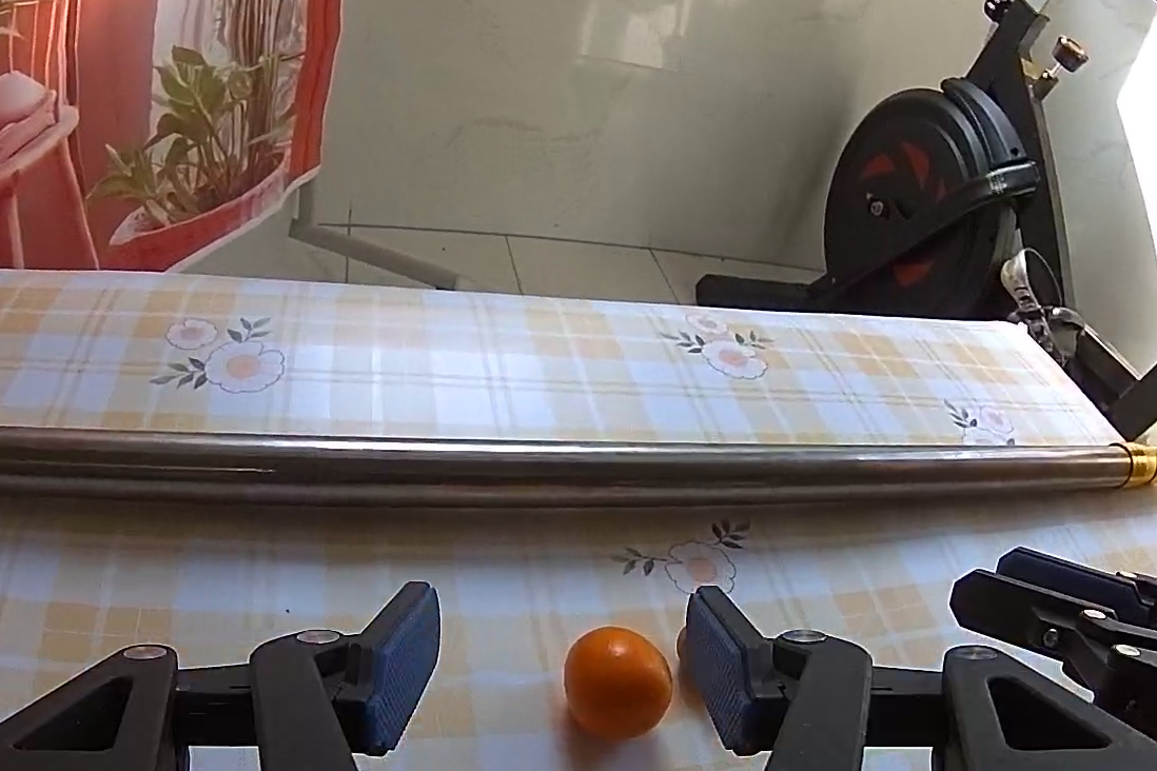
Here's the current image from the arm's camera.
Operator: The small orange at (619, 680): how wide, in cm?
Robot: 3.6
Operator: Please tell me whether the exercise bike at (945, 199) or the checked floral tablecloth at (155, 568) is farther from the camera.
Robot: exercise bike
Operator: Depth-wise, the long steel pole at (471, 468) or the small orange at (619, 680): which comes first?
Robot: small orange
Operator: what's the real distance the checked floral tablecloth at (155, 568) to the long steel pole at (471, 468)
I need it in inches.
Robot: 5.0
